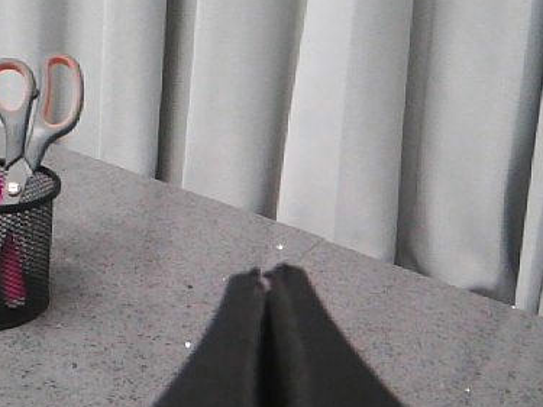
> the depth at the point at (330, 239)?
approximately 0.714 m
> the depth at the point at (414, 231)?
approximately 0.722 m
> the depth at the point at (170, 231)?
approximately 0.679 m
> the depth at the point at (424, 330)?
approximately 0.592 m
